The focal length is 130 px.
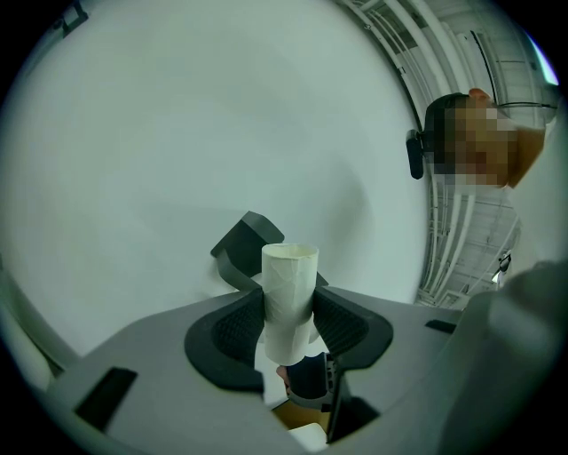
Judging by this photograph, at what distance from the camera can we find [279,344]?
9.1 cm

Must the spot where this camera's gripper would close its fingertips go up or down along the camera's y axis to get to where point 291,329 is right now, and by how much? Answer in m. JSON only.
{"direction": "down", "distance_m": 0.025}

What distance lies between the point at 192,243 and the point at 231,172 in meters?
0.129

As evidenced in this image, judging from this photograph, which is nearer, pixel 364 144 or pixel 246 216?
pixel 246 216

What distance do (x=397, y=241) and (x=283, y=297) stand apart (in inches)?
31.25

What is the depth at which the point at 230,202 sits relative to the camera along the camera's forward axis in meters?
0.207

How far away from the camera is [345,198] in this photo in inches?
13.00

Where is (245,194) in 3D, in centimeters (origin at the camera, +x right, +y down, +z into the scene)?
(-6.4, -5.4, 21.6)

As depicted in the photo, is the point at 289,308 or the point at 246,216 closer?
the point at 289,308

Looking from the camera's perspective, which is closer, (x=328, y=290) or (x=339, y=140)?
(x=328, y=290)

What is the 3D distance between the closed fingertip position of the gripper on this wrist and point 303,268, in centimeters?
3.8

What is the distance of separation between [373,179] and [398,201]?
0.981 ft

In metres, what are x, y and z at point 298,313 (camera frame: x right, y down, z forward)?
(0.011, 0.063, 0.087)

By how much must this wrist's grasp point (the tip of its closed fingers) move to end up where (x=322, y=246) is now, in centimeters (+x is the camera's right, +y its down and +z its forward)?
(8.7, -0.4, 20.9)

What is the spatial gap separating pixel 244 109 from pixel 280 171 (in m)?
0.131

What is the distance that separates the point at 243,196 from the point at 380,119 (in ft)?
1.961

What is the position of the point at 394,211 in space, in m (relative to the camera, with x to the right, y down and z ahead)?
(0.505, -0.071, 0.510)

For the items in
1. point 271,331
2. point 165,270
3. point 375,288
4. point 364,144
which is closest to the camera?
point 271,331

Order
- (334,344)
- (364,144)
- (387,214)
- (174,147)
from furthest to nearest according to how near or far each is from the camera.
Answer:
(387,214) → (364,144) → (174,147) → (334,344)

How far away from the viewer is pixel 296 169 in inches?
9.87

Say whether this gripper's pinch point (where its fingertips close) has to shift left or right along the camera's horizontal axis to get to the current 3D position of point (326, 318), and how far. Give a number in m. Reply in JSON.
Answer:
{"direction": "right", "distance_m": 0.020}

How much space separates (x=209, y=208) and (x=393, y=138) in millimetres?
759

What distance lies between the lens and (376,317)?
4.5cm

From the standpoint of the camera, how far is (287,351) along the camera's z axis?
0.091 meters

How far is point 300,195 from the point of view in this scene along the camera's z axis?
0.868ft

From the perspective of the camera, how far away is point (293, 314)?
8.6 centimetres

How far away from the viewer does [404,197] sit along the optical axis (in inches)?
22.34
